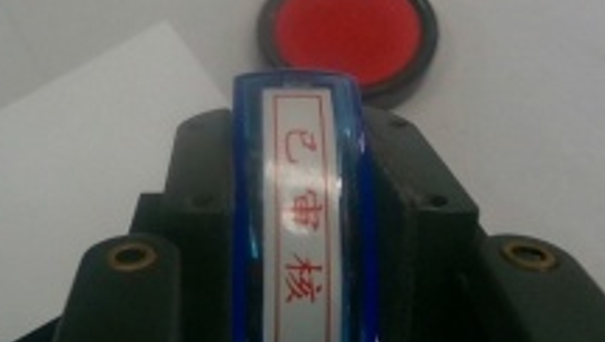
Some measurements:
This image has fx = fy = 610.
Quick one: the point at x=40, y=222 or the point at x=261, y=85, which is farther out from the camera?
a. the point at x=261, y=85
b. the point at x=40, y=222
b.

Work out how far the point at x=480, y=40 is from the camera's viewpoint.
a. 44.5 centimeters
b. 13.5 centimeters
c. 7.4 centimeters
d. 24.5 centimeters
d.

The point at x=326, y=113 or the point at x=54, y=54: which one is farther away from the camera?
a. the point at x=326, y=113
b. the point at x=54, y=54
b.

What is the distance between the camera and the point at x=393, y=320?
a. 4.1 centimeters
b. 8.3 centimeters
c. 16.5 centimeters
b.

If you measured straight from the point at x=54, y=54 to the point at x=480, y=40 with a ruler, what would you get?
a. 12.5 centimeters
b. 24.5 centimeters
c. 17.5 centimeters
c.

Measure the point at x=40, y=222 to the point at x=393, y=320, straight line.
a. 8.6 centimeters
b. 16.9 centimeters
b.

